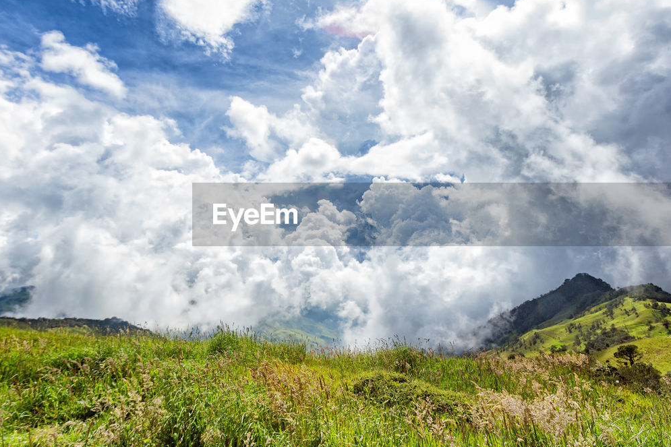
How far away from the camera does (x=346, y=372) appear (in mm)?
11526

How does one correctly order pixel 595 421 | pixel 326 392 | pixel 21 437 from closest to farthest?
1. pixel 21 437
2. pixel 595 421
3. pixel 326 392

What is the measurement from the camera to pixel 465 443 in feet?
16.6

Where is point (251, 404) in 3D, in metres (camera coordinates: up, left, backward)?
(-2.58, 1.22, -5.05)

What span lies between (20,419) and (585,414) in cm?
906

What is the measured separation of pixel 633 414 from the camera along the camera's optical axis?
23.6 ft

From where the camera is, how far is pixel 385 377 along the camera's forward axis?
8.81 metres

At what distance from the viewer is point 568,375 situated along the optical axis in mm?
10422

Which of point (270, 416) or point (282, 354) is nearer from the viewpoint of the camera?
point (270, 416)

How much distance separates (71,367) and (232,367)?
130 inches

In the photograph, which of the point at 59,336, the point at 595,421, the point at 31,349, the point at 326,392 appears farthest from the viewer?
the point at 59,336

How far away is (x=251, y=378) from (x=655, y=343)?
15.2 meters

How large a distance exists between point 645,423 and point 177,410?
6.99 metres

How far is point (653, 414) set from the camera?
6.34 meters

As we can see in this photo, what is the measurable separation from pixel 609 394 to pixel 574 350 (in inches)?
137

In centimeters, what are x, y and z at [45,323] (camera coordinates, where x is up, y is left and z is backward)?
(-481, 1392, -1650)

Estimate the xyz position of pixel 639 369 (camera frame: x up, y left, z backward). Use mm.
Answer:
(-4341, -8927, -10997)

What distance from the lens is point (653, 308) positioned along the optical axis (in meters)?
56.3

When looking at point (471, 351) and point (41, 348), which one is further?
point (471, 351)

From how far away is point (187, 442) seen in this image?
4324mm

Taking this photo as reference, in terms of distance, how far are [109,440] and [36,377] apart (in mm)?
5423

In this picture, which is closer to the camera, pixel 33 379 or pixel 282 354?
pixel 33 379

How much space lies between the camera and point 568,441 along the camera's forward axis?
413 centimetres
